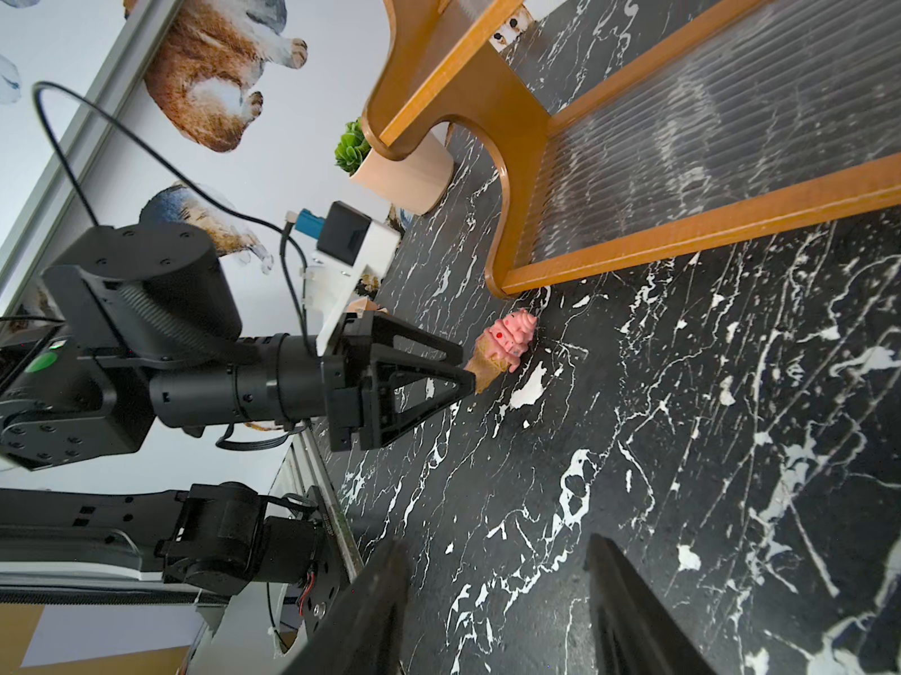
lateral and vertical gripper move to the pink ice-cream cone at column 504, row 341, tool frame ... 0.1 inches right, then 1.6 inches down
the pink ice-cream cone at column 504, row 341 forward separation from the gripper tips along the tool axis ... 7.8 inches
